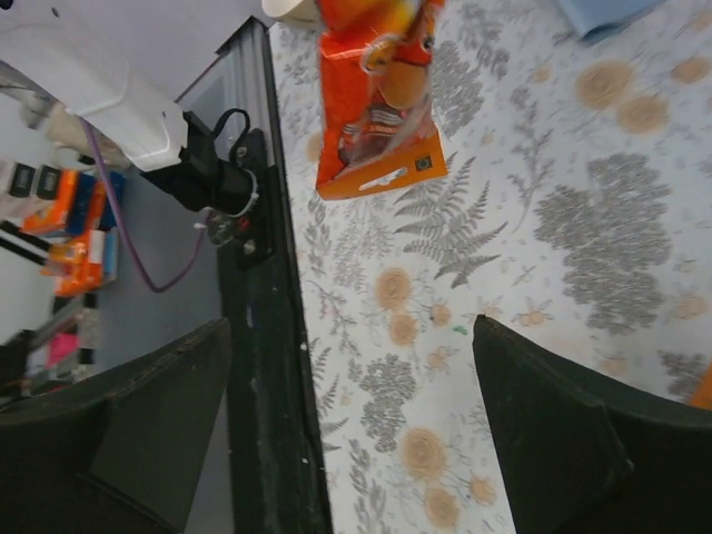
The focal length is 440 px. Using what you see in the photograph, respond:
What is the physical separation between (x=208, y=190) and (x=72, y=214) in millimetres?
417

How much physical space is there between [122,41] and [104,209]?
0.298m

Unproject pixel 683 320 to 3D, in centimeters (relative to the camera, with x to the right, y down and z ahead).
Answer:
(20.7, 3.1, 27.3)

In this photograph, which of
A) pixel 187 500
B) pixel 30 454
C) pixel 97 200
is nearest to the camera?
pixel 30 454

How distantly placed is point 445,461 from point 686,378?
17.8 centimetres

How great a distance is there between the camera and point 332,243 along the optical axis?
1.561 feet

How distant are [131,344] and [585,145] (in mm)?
695

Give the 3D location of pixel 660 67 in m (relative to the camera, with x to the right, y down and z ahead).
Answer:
(0.219, -0.147, 0.311)

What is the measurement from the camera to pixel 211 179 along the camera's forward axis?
495 mm

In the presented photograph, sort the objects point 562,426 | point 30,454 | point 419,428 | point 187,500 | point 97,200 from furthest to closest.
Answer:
point 97,200
point 419,428
point 187,500
point 562,426
point 30,454

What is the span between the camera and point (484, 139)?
38.8cm

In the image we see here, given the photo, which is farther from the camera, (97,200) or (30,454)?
(97,200)

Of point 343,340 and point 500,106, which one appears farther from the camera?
point 343,340

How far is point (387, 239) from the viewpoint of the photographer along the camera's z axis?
0.430 metres

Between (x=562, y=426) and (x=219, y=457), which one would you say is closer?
(x=562, y=426)

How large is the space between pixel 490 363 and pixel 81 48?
38.2cm

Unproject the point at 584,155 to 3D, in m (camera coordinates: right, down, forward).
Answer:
(0.175, -0.089, 0.332)

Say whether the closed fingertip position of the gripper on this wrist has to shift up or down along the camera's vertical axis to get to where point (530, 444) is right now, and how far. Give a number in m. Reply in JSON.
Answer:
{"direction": "down", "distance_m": 0.021}

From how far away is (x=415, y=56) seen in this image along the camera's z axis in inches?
5.87

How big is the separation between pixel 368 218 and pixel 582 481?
1.265ft

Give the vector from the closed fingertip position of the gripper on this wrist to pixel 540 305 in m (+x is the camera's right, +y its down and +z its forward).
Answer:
(0.140, 0.006, 0.179)

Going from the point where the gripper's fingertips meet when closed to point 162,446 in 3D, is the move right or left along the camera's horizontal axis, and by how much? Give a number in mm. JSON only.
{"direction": "left", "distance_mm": 42}

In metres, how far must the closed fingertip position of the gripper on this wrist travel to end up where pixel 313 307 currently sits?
0.327

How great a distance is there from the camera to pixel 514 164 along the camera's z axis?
1.198ft

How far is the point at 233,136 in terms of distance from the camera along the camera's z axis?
0.651 m

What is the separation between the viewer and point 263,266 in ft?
1.778

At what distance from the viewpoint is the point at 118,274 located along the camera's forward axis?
0.800m
